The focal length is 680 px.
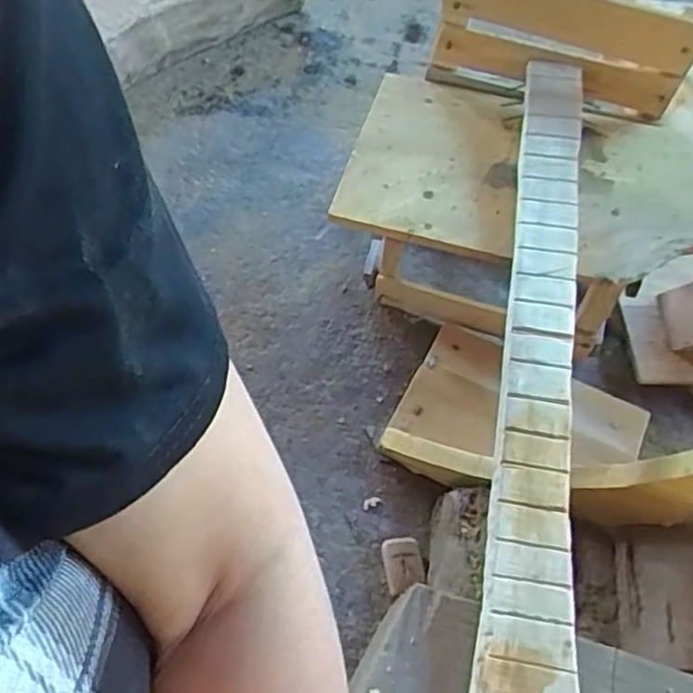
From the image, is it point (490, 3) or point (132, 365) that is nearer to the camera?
point (132, 365)

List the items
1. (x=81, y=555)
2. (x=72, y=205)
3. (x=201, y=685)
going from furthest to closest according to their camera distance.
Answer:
1. (x=201, y=685)
2. (x=81, y=555)
3. (x=72, y=205)

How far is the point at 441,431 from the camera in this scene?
2.024 ft

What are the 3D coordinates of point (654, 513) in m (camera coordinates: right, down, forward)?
(0.208, 0.113, 0.487)

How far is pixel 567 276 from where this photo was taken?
0.493 m

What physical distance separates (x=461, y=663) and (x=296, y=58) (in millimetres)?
766

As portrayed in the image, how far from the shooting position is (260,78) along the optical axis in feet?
2.869

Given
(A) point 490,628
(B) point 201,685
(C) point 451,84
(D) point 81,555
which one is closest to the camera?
(D) point 81,555

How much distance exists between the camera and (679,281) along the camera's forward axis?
0.722 m

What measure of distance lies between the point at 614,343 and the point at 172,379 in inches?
24.20

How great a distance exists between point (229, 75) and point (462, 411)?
1.785 ft

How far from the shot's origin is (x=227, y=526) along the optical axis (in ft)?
0.666

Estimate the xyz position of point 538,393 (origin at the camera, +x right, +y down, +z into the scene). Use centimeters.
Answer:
(12.2, 3.0, 45.0)

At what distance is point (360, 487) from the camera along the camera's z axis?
612 millimetres

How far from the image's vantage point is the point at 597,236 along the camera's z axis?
21.20 inches

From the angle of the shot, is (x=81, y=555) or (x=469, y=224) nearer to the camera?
(x=81, y=555)

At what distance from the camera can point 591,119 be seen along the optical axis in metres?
0.608

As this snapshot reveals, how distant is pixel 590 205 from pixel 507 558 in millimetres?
296

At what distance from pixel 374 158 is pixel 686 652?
1.338 ft

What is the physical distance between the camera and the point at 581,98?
1.892 ft

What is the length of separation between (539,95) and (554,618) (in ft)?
1.360

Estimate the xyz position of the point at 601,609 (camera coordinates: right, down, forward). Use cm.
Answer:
(17.9, 18.6, 50.7)

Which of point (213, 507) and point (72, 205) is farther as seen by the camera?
point (213, 507)
